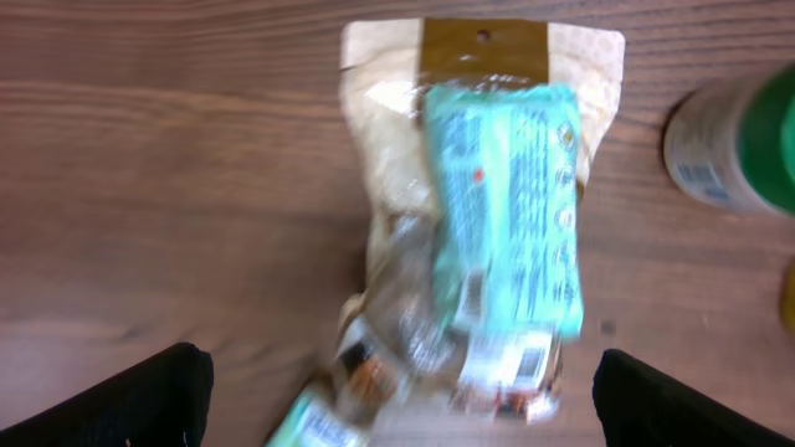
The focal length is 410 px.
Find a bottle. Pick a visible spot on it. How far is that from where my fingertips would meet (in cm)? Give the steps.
Where the fingertips would meet: pixel (394, 367), depth ≈ 9.5 cm
Bottle: pixel (729, 134), depth ≈ 17.0 cm
Ahead = object depth - fingertip depth = 17.0 - 9.5 = 7.5 cm
Right of the fingertips ≈ 14.2 cm
Down from the fingertips ≈ -7.2 cm
Distance = sqrt(ahead^2 + right^2 + down^2) = sqrt(7.5^2 + 14.2^2 + (-7.2)^2) = 17.6 cm
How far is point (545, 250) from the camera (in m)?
0.19
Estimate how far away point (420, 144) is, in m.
0.21
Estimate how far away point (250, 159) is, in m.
0.25
